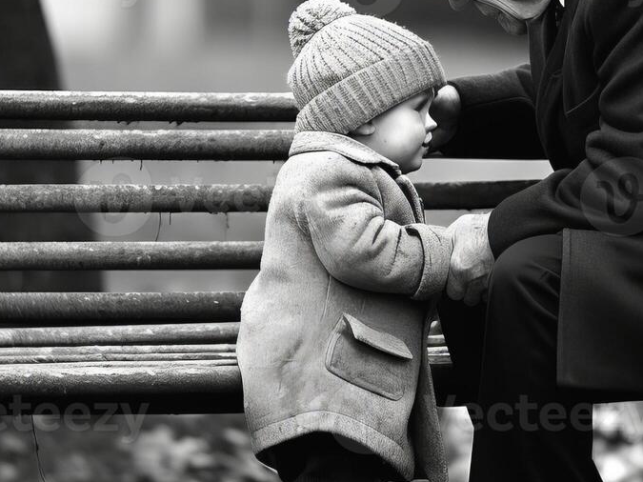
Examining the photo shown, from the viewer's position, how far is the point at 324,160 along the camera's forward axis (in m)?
6.27

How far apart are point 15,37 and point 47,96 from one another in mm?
2167

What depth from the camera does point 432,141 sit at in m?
7.69

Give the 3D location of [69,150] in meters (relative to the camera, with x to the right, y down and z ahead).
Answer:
(-0.58, -0.21, 7.68)

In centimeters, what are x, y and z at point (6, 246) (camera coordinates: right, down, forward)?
(-71, 1, 749)

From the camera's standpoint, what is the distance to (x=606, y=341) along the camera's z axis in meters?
6.24

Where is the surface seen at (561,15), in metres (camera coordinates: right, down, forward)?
(0.50, -0.47, 6.90)

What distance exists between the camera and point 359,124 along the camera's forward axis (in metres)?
6.38

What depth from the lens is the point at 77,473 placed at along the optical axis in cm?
1020

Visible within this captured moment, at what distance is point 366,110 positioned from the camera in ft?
20.8

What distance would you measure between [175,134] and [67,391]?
166 cm

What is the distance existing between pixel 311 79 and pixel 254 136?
158 cm

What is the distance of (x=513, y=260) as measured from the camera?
249 inches

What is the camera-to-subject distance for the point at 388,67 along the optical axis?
6.37m

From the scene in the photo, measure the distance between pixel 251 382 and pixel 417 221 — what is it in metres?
0.60

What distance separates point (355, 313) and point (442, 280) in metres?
0.20

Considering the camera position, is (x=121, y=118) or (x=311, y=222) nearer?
(x=311, y=222)

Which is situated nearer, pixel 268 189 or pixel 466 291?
pixel 466 291

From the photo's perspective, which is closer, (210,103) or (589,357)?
(589,357)

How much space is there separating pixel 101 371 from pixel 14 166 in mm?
3628

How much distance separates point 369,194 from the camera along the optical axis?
630 centimetres
